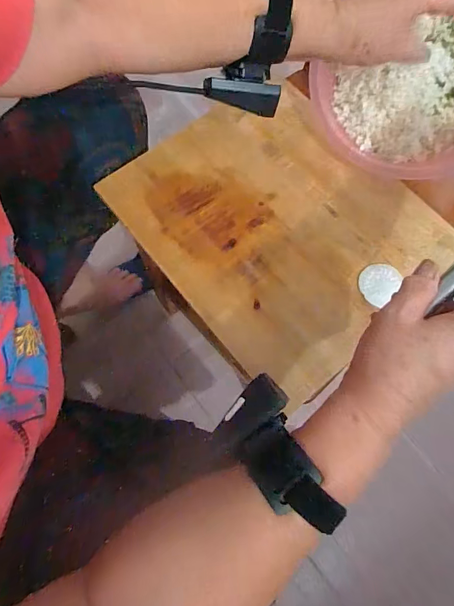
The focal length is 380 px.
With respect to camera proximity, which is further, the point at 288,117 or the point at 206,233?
the point at 288,117

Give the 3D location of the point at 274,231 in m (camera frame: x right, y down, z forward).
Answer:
(0.058, -0.085, 0.445)

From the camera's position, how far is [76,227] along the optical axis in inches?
20.24

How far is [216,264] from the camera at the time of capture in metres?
0.432

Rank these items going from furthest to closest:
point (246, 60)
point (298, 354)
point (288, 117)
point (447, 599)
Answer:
point (447, 599) → point (288, 117) → point (298, 354) → point (246, 60)

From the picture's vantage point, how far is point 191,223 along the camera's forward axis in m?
0.450

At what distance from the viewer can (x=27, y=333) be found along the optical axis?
0.346 meters

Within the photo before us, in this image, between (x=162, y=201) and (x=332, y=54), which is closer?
(x=332, y=54)

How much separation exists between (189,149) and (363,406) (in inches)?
15.15

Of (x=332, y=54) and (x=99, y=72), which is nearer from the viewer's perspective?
(x=99, y=72)

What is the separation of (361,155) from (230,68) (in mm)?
214

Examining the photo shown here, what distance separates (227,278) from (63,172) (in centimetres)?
26.1

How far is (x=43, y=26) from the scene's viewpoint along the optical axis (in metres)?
0.249

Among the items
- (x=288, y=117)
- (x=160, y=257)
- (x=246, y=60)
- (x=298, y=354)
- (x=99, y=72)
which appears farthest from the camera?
(x=288, y=117)

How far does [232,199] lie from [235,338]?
0.175 metres

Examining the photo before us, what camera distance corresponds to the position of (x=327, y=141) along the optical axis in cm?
47.7

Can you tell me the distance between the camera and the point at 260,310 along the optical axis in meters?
0.413

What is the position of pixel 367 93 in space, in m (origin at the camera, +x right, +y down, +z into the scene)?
(0.176, -0.263, 0.457)

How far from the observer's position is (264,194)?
46.2 centimetres

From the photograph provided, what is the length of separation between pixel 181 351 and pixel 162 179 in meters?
0.474

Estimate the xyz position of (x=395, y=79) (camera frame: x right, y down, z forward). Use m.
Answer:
(0.199, -0.264, 0.429)

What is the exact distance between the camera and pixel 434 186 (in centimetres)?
49.8

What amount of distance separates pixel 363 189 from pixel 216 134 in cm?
20.4
